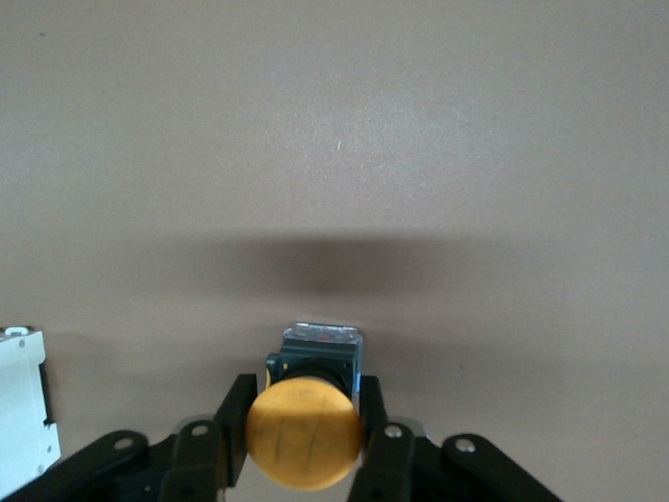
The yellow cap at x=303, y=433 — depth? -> 5 in
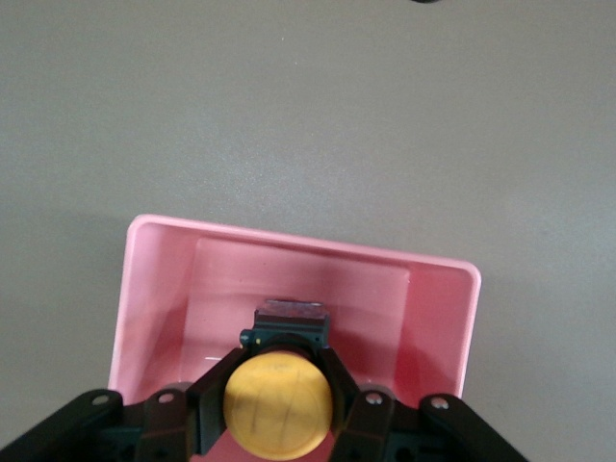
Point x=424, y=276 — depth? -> 8 in
